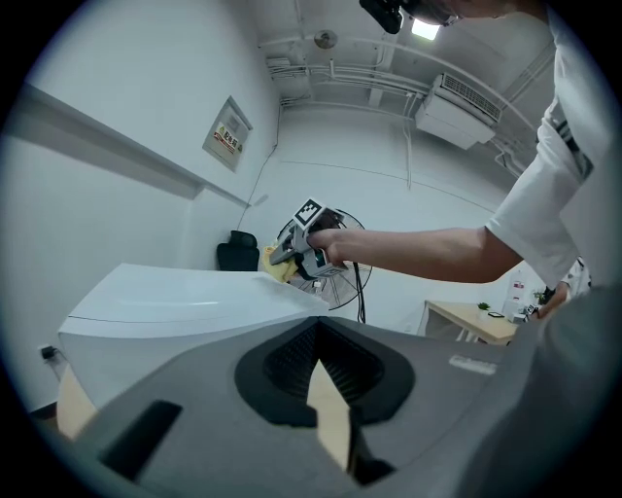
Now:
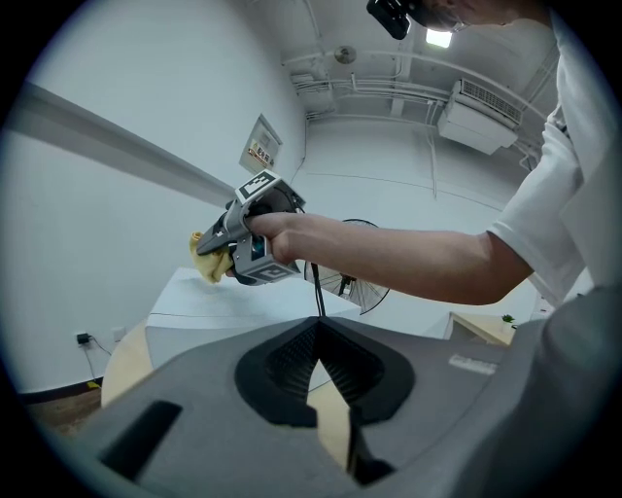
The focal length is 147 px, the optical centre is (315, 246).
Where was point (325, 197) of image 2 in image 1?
[297, 187]
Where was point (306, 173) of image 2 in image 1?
[278, 161]
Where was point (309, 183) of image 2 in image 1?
[282, 171]
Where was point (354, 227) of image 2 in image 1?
moved
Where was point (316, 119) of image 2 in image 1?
[290, 105]
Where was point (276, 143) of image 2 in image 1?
[246, 128]
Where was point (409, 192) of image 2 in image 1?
[384, 182]
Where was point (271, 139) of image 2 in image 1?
[240, 123]
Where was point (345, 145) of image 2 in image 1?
[320, 133]
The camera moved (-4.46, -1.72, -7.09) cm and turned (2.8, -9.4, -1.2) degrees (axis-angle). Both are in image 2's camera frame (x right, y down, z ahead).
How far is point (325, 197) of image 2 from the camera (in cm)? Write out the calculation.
In image 1: (297, 187)
Lens distortion: small
Without the rotation = (297, 187) rotated by (-2.8, 9.4, 1.2) degrees = (322, 195)
Parallax in x = 322 - 325 = -3 px, too small to triangulate
Depth: about 179.6 cm
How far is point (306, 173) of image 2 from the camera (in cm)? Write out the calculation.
In image 1: (278, 161)
Lens distortion: too large to triangulate
Depth: about 188.9 cm
